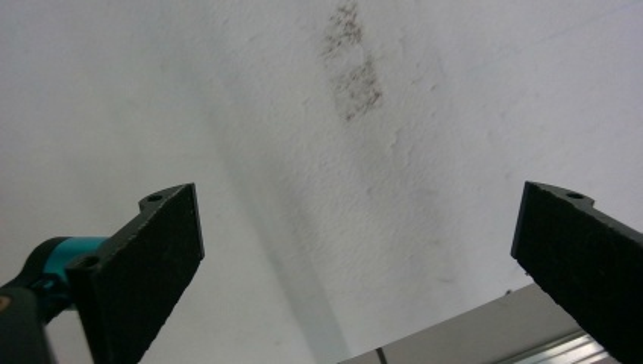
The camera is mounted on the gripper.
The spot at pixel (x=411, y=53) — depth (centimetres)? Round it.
16 centimetres.

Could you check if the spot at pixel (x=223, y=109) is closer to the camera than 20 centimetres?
Yes.

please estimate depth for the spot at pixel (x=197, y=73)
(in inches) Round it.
The spot at pixel (x=197, y=73) sits about 6 inches away.

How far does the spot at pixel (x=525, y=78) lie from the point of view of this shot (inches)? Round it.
7 inches or so.

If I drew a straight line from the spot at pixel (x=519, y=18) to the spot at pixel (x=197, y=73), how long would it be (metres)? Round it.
The distance is about 0.16 metres.

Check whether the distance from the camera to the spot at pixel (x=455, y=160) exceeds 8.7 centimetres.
Yes.

